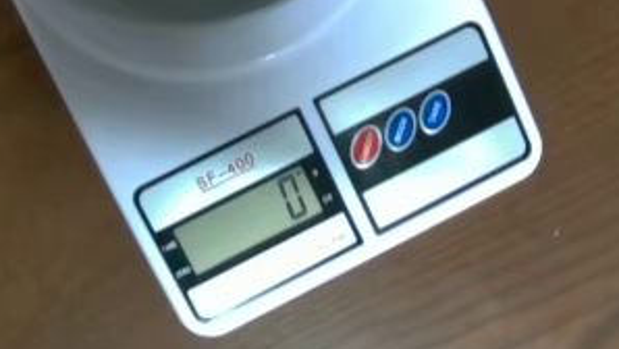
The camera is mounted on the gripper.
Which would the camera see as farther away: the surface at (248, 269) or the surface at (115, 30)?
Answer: The surface at (248, 269).
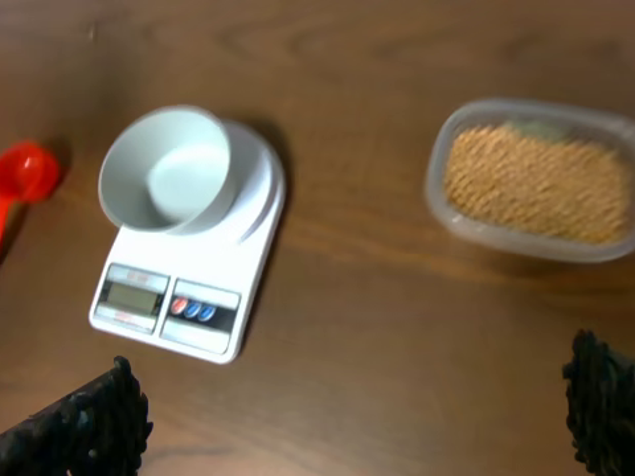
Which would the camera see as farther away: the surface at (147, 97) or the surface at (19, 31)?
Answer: The surface at (19, 31).
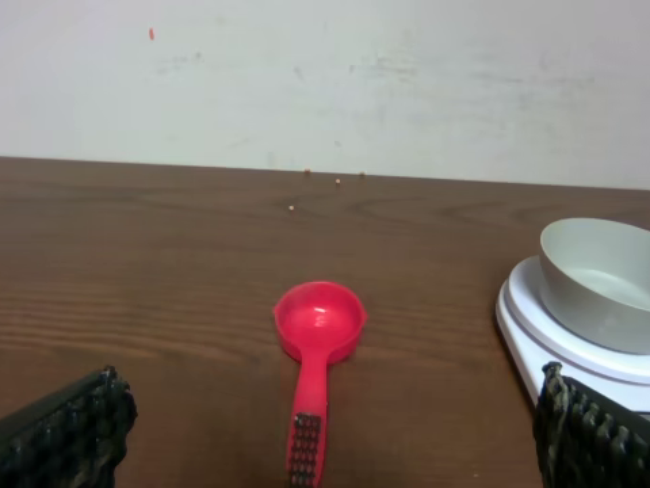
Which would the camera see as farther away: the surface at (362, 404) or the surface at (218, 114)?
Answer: The surface at (218, 114).
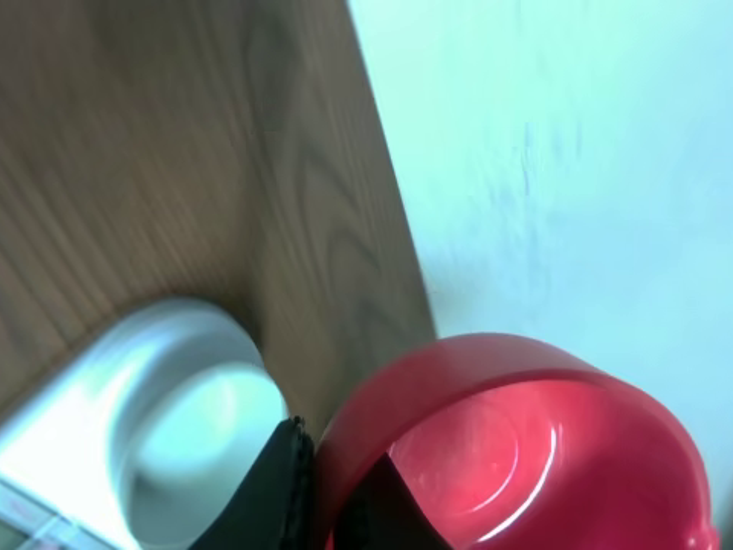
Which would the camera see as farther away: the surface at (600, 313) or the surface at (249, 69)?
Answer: The surface at (600, 313).
